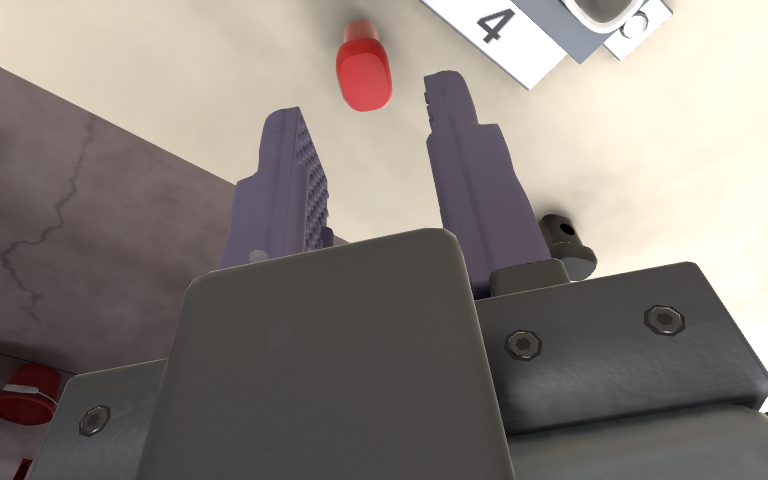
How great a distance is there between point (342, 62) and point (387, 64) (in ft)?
0.050

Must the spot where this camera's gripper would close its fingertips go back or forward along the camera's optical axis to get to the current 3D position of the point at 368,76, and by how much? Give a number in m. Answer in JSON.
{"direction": "forward", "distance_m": 0.022}

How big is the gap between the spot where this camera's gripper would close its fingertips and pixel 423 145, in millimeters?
85

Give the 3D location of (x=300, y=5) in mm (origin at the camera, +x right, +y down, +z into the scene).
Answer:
(-30, -85, 191)

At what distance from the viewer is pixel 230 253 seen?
4.28 inches

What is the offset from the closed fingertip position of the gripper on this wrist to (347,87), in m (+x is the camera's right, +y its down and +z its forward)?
(-0.009, -0.020, 0.024)

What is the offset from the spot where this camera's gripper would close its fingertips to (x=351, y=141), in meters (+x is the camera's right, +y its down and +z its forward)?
(-0.011, -0.012, 0.078)

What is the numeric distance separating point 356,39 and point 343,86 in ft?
0.052

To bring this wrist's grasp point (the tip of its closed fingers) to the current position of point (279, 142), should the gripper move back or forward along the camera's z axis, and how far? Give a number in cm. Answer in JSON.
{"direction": "back", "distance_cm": 2.0}

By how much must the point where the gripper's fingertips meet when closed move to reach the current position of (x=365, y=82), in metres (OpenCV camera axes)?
(-0.003, -0.021, 0.023)

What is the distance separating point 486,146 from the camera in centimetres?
11.4

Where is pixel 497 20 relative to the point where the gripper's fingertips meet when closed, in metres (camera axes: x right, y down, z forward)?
(0.045, -0.048, 0.036)

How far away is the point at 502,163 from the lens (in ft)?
0.360

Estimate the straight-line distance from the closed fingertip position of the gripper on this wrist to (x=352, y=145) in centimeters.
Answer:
8.1

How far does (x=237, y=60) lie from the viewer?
205 millimetres

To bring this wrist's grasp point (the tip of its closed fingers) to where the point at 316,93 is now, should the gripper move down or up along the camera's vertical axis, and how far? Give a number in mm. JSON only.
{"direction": "up", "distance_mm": 28}

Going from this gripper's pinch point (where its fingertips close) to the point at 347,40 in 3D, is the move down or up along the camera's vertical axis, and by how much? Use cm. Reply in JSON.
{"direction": "up", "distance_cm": 3.8}

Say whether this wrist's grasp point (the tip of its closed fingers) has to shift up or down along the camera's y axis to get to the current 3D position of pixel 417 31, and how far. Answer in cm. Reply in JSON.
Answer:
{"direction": "up", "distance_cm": 4.7}

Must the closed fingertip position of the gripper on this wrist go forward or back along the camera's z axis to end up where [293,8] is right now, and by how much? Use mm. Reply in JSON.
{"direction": "forward", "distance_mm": 37}

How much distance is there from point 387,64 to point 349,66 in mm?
13
